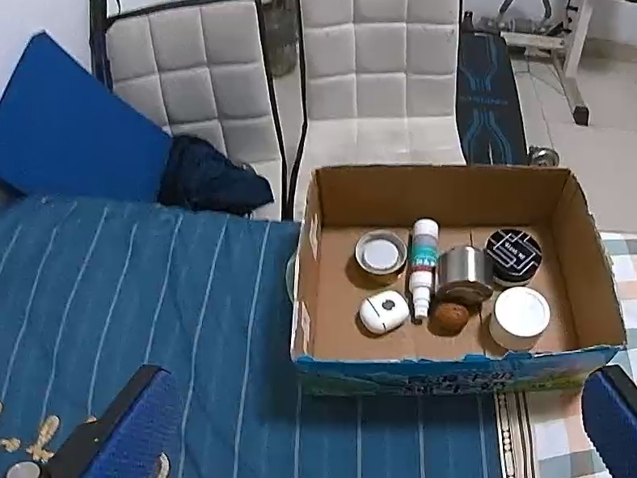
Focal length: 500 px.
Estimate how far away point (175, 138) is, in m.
1.051
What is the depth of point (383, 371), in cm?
44.2
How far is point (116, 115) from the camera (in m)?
0.878
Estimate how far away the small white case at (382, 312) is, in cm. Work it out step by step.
Physical size ≈ 5.8 cm
Edge pixels: (359, 322), (407, 303)
Size in pixels = sqrt((407 - 359)^2 + (322 - 303)^2) = 52 px
Distance from the camera = focal length * physical size / size in pixels = 500 * 5.8 / 52 = 55.8 cm
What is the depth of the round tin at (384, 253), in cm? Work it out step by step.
Physical size ≈ 6.3 cm
Edge pixels: (353, 253), (406, 253)
Size in pixels = 406 - 353 = 53 px
Distance from the camera = focal length * physical size / size in pixels = 500 * 6.3 / 53 = 59.4 cm
